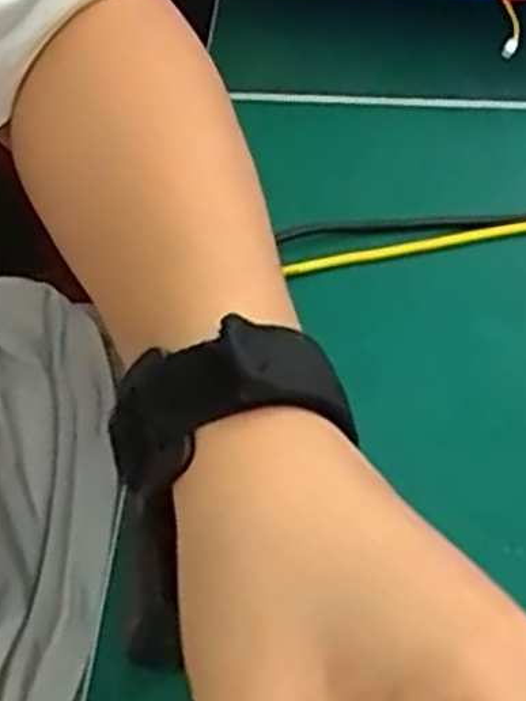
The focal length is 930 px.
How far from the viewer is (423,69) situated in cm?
35.7

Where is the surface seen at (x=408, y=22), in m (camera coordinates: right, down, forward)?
(0.057, -0.129, 0.357)

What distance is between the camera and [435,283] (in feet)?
1.058

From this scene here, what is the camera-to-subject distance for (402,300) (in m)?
0.322

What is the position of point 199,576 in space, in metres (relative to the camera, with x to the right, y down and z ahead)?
(-0.013, 0.047, 0.197)

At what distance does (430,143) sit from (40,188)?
0.490 feet

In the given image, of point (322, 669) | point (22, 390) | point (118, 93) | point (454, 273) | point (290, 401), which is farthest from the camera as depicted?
point (22, 390)

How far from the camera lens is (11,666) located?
0.418m

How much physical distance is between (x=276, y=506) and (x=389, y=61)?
0.230m

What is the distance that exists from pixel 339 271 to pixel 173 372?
12.3 cm

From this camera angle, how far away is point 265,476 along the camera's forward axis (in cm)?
19.6

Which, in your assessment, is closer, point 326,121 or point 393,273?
point 393,273

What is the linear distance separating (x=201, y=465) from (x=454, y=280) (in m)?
0.148

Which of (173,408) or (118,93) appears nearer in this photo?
(173,408)

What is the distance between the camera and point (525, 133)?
13.71 inches

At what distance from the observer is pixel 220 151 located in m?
0.288

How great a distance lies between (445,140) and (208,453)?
202 mm

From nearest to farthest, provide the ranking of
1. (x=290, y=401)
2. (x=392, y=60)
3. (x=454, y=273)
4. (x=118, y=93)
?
(x=290, y=401) → (x=118, y=93) → (x=454, y=273) → (x=392, y=60)

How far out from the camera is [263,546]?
0.188m

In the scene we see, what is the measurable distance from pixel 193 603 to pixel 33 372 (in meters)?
0.295

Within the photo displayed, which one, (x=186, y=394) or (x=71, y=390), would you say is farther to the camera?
(x=71, y=390)

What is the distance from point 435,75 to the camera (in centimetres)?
35.4

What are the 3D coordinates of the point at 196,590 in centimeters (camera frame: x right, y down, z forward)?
(-1.4, 4.9, 19.6)
